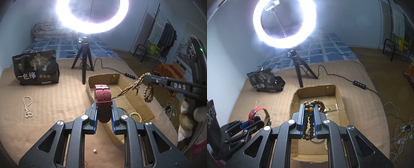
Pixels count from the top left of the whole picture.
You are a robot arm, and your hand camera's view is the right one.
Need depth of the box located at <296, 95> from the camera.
13 in
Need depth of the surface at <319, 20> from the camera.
40 in
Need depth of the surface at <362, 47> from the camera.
51 in
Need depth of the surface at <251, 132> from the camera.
4 in
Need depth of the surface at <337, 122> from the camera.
10 in
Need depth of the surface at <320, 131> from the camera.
3 in
